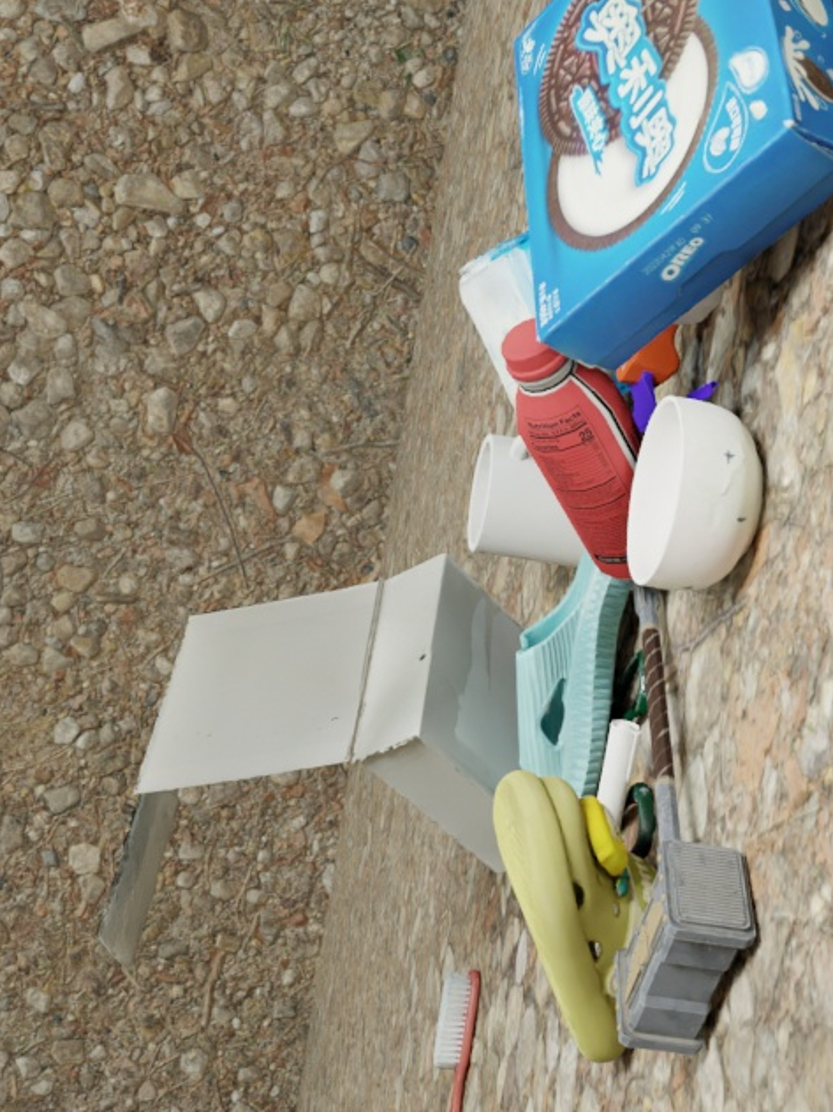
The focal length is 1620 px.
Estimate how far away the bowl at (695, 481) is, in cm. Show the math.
Edges: (693, 398), (693, 590)
Actual size parallel to the image plane ≈ 10.3 cm
Apparent size = 590 - 398 = 192 px
Distance = focal length × actual size / apparent size = 1620 × 10.3 / 192 = 86.9 cm
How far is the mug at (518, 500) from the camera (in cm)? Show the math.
Edges: (518, 436), (518, 558)
Actual size parallel to the image plane ≈ 9.3 cm
Apparent size = 558 - 436 = 122 px
Distance = focal length × actual size / apparent size = 1620 × 9.3 / 122 = 123.5 cm
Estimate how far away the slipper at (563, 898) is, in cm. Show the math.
Edges: (509, 771), (620, 1056)
Actual size parallel to the image plane ≈ 17.3 cm
Apparent size = √((620 - 509)² + (1056 - 771)²) = 306 px
Distance = focal length × actual size / apparent size = 1620 × 17.3 / 306 = 91.6 cm
